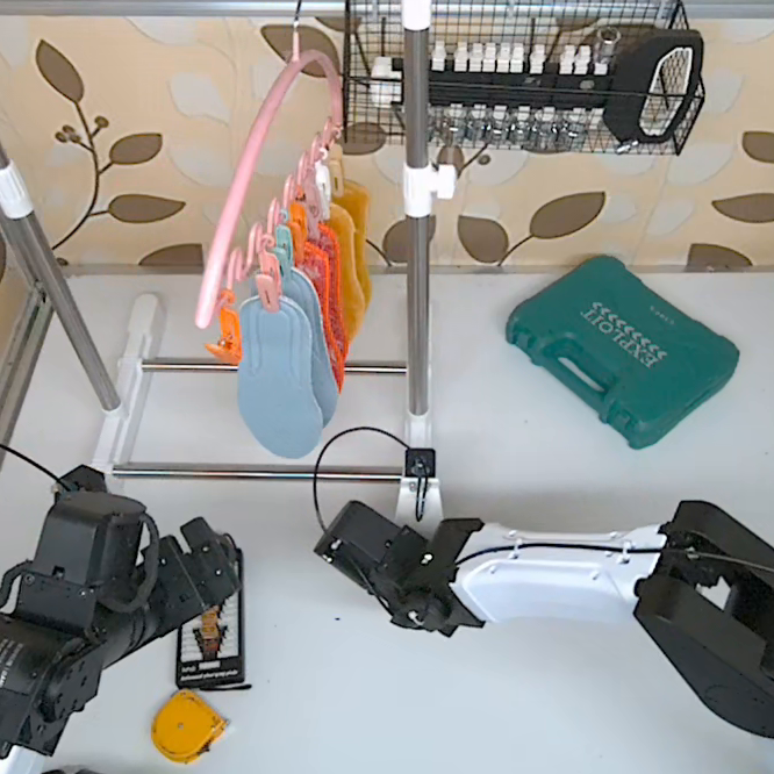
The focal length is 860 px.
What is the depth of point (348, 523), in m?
0.732
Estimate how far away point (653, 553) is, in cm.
54.4
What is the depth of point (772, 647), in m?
0.514
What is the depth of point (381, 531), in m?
0.740
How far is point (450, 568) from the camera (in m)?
0.671
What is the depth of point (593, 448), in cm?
104.4
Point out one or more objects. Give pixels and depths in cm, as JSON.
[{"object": "yellow tape measure", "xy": [184, 729], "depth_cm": 82.4}]
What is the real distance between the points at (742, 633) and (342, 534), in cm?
33.1
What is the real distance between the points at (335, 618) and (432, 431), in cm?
24.8
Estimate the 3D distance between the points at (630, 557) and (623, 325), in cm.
58.3
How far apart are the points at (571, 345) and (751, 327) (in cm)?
30.5
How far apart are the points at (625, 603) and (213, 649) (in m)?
0.493
